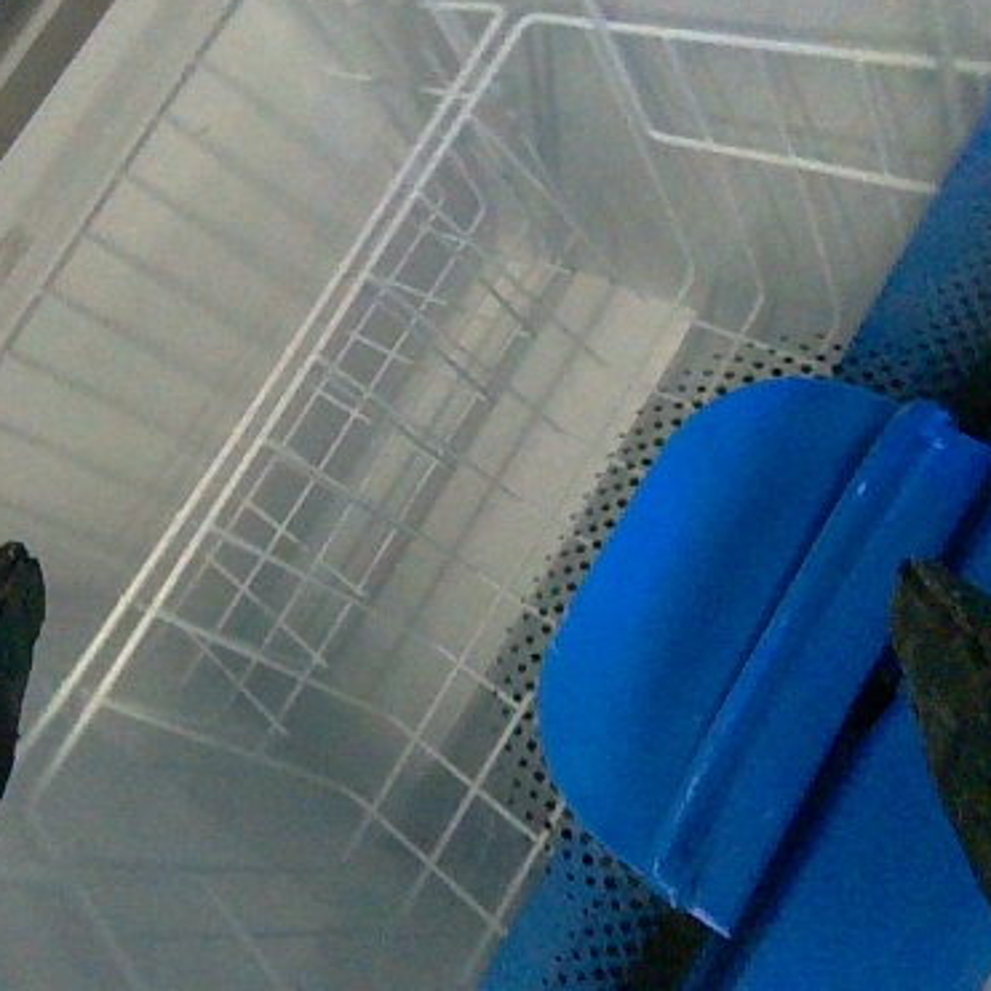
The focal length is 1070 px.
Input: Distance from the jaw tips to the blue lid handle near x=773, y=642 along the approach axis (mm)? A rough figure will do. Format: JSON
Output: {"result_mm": 26}
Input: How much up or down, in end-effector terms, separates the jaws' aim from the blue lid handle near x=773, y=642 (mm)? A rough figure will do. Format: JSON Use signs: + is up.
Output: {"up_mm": -32}
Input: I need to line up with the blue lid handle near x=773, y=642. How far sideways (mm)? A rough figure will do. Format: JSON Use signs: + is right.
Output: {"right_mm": 44}
